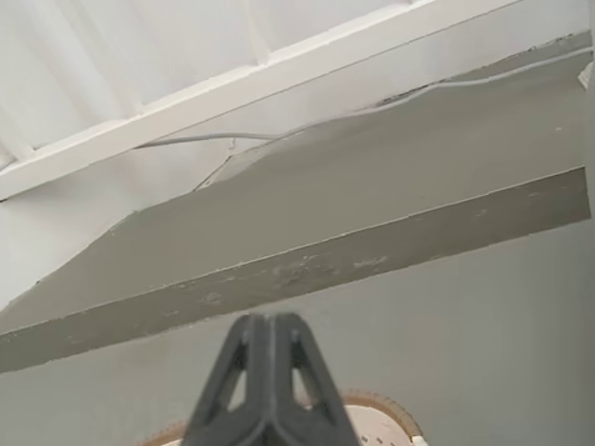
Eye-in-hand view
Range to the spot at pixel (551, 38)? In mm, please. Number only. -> 914
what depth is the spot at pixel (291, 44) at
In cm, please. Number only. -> 82.7
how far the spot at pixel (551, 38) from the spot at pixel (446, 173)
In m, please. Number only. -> 0.301
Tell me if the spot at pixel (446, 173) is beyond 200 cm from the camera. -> No
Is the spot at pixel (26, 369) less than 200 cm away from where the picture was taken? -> Yes
